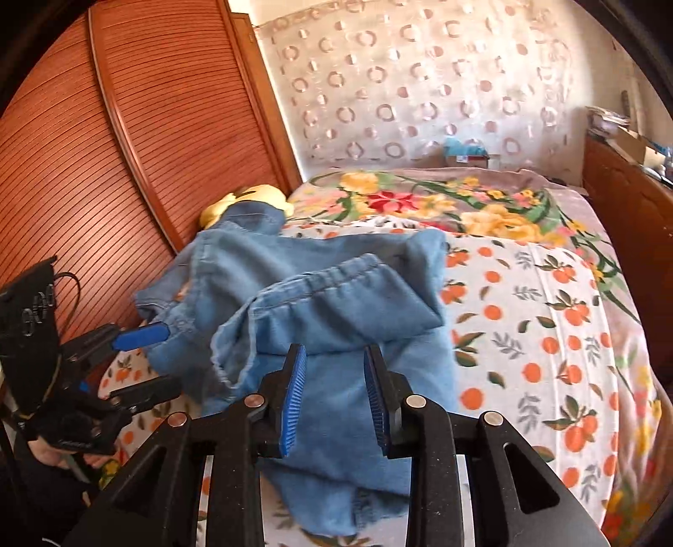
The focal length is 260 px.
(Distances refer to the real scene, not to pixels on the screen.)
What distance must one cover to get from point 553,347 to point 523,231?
71.2 centimetres

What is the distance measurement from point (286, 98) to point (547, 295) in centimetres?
228.1

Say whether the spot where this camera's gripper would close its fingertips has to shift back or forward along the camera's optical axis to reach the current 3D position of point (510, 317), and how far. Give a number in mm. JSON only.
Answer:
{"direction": "forward", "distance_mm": 102}

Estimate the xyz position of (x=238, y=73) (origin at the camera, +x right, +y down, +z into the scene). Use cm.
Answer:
(-44.6, -99.1, 83.5)

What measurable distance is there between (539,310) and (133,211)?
1.009 metres

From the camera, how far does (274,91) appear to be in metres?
1.692

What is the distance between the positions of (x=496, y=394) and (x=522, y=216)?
88.3 centimetres

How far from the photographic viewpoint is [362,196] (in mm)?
1084

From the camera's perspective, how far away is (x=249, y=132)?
3.293 ft

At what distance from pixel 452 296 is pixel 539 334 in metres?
0.112

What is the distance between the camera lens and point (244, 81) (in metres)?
0.877

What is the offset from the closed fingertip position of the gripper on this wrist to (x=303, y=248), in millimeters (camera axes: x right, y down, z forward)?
(-40, -84, 192)

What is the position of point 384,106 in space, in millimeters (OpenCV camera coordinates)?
(366, -1329, 1552)

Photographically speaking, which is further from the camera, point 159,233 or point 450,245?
point 159,233

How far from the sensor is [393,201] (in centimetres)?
101.7

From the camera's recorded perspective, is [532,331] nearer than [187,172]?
Yes

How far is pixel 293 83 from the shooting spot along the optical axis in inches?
63.32

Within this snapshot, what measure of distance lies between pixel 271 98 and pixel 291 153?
0.558m

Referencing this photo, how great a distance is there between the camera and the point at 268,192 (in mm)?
932

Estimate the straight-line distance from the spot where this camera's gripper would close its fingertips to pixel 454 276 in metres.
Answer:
0.227

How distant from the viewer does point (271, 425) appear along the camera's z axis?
70mm

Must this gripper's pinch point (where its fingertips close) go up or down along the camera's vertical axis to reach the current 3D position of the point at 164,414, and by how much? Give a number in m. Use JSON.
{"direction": "down", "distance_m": 0.115}

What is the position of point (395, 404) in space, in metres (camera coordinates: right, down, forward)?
(0.020, 0.038, 0.076)

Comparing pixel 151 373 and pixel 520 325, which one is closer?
pixel 520 325

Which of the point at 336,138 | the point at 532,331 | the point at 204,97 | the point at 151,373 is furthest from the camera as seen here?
the point at 336,138

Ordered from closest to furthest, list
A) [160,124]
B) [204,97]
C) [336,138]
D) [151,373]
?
[151,373], [160,124], [204,97], [336,138]

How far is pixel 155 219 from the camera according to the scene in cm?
71.2
